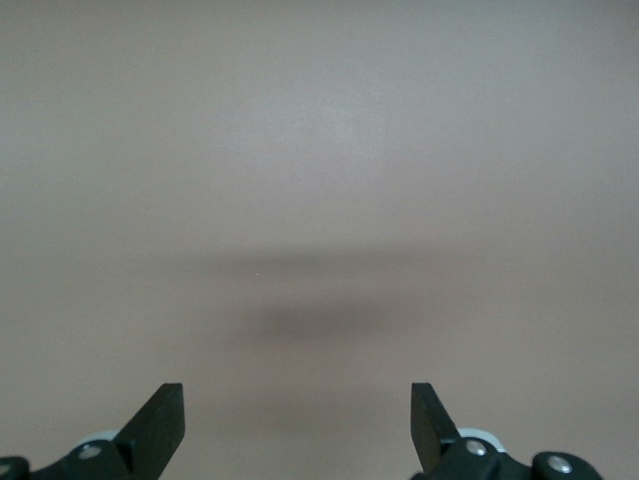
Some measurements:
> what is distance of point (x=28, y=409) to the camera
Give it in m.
0.559 metres.
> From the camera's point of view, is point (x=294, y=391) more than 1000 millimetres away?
No.
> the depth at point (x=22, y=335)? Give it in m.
0.541 metres.
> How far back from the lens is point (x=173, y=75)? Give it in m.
0.485 metres.
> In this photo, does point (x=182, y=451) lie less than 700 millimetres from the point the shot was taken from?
Yes.
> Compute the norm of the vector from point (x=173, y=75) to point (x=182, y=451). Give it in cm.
52.8 centimetres.
